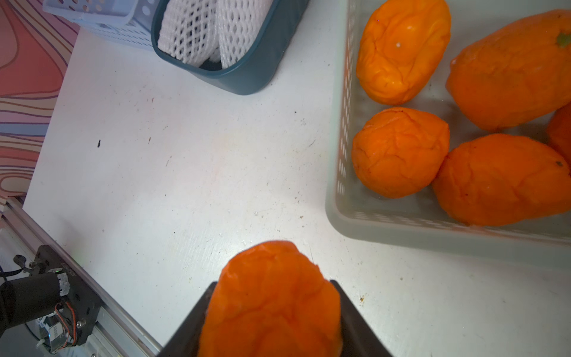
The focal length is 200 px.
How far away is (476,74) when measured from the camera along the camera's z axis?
136mm

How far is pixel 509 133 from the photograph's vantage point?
162 millimetres

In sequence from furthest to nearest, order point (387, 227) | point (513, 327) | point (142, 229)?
1. point (142, 229)
2. point (513, 327)
3. point (387, 227)

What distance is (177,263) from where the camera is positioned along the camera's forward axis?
273 mm

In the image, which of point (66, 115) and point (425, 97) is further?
point (66, 115)

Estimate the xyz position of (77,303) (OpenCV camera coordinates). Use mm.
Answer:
(-316, 187, 319)

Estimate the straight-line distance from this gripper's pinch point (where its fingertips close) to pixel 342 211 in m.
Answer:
0.07

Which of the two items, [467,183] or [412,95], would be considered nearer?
[467,183]

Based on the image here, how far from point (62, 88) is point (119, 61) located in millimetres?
188

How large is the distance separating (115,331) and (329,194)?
38.0 cm

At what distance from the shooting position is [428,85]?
0.622 ft

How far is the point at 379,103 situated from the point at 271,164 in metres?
0.13

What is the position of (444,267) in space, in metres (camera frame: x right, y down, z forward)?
(0.147, 0.072, 0.172)

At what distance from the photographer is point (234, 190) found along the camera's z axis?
0.25m

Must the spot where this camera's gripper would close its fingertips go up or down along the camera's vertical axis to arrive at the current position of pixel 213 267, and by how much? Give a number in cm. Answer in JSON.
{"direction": "down", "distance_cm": 5.4}

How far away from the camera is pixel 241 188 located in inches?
9.90

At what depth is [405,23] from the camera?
157 millimetres

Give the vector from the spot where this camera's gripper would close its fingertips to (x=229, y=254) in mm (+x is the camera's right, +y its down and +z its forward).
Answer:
(-57, 36, 151)

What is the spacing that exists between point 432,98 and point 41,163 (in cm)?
70.5

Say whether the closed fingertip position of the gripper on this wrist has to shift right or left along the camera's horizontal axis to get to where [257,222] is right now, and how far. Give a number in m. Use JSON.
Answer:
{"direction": "left", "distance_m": 0.022}

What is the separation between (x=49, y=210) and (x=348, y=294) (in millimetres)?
564

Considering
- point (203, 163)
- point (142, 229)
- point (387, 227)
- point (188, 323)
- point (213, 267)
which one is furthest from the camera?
point (142, 229)

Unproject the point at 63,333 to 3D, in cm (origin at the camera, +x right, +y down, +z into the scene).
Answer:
(-33.3, 22.7, 31.3)

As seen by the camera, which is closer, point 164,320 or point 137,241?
point 164,320

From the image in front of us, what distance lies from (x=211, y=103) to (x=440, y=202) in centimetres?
27.9

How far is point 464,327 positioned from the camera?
0.536ft

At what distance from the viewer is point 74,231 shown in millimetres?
363
